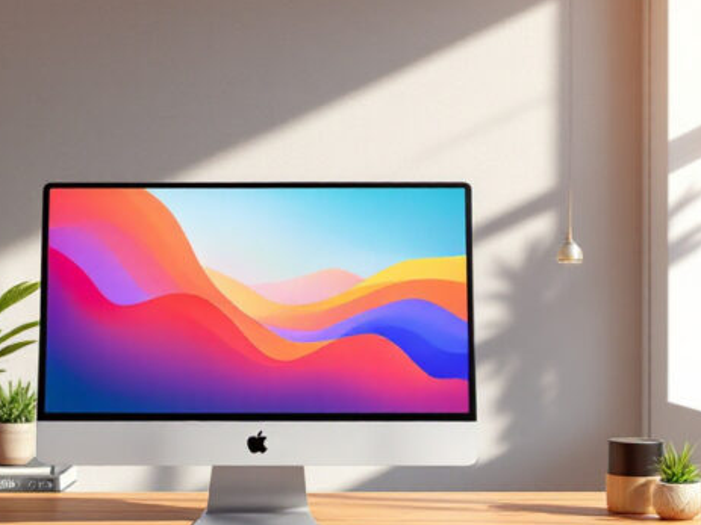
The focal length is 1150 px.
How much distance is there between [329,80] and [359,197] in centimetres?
176

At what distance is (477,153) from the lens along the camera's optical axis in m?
3.72

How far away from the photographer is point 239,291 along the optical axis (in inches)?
76.3

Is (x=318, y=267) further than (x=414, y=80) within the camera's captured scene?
No

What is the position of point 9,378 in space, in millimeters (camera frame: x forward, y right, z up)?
(3578, -1081, -370)

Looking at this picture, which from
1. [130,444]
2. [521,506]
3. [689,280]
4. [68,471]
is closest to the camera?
[130,444]

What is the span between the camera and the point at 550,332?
373 centimetres

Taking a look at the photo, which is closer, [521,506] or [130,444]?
[130,444]

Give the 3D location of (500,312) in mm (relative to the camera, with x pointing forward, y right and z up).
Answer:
(3712, 471, -160)

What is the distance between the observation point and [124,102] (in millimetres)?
3612

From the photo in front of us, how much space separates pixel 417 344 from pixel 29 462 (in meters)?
1.55

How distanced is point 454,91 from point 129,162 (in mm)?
1052

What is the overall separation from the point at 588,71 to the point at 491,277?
0.72 meters

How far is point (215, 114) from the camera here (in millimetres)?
3631

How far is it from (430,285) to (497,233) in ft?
5.81

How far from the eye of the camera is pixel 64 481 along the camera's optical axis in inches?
114

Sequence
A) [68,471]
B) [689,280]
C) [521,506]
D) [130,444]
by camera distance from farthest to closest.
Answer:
[689,280], [68,471], [521,506], [130,444]

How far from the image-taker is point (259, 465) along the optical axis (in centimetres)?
193

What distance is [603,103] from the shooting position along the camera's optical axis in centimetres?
375

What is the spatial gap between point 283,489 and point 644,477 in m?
0.65

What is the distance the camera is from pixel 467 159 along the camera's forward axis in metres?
3.71

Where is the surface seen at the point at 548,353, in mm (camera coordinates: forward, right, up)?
(3730, 626, -290)

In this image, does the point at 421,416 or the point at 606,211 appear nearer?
the point at 421,416
